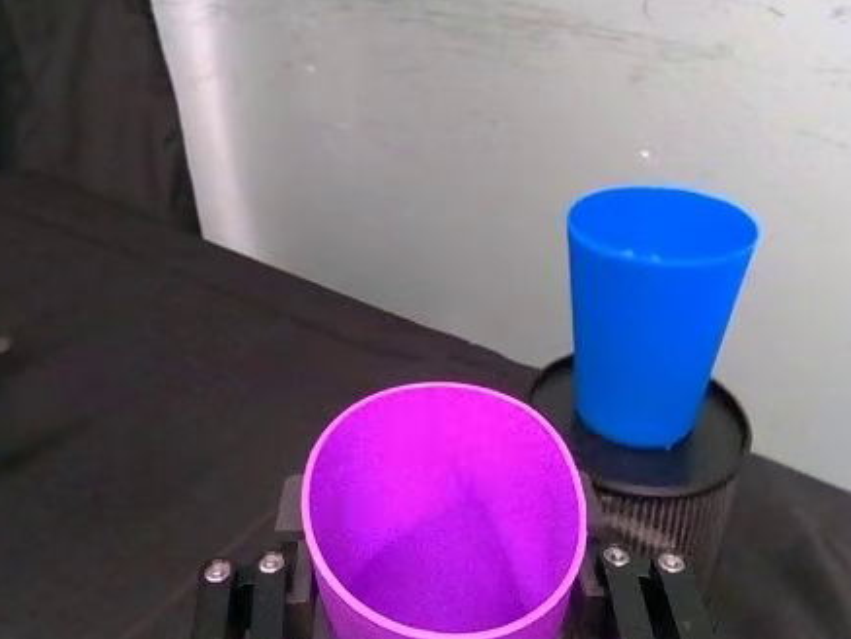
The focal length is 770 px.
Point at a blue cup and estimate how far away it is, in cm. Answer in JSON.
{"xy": [692, 265], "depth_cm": 23.5}
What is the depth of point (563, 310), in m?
0.812
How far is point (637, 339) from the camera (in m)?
0.255
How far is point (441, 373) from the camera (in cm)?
47.8
